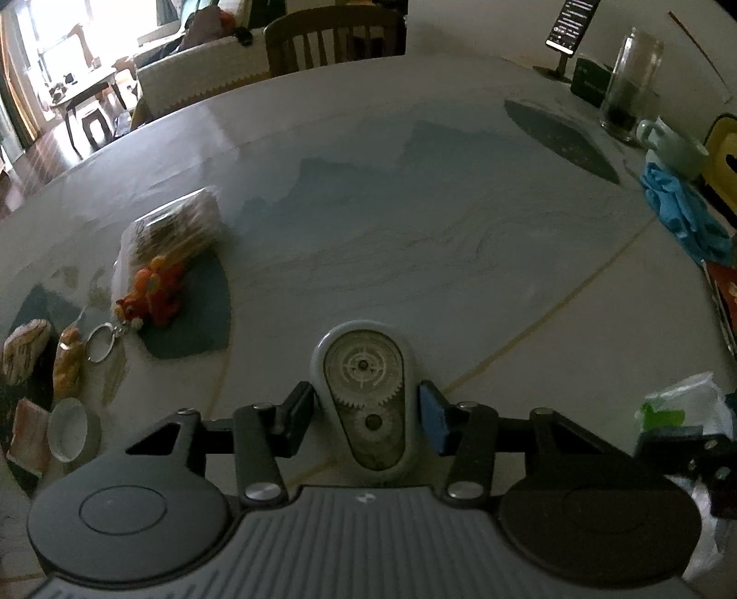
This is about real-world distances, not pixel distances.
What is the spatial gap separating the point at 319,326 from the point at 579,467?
0.494 feet

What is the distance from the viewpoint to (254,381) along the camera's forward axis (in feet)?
0.56

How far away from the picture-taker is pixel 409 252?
218 millimetres

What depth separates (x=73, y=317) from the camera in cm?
18.9

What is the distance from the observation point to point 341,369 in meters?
0.16

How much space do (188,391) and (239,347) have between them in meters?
0.04

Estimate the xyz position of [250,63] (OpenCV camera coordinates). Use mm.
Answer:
(-583, -1232, 1350)

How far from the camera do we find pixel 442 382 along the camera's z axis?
0.560ft

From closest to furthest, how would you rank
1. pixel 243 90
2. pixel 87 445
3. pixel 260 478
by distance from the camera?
1. pixel 260 478
2. pixel 87 445
3. pixel 243 90

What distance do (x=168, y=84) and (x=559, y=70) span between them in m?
1.63

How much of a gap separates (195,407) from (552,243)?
259 mm

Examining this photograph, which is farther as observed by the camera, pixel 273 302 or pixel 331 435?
pixel 273 302

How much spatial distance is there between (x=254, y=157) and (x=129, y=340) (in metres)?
0.19

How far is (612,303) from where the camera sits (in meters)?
0.20

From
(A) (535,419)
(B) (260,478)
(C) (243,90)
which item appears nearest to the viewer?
(B) (260,478)

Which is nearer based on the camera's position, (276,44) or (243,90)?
(243,90)

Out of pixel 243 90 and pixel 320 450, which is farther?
pixel 243 90

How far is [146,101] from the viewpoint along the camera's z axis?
46.84 inches

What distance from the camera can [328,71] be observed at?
41.3 cm

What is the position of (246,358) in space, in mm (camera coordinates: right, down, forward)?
(-65, 27, 178)

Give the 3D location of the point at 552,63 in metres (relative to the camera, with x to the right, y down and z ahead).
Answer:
(0.413, -0.539, 0.533)

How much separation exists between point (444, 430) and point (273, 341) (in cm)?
10.9

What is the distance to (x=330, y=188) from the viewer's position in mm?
254
